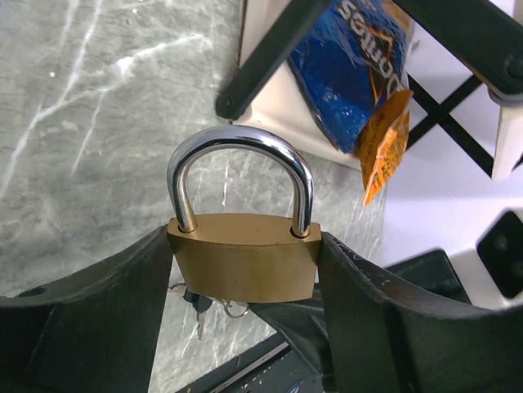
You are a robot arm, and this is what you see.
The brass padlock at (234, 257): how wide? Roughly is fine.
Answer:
About 0.05 meters.
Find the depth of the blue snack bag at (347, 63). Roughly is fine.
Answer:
About 0.35 meters.
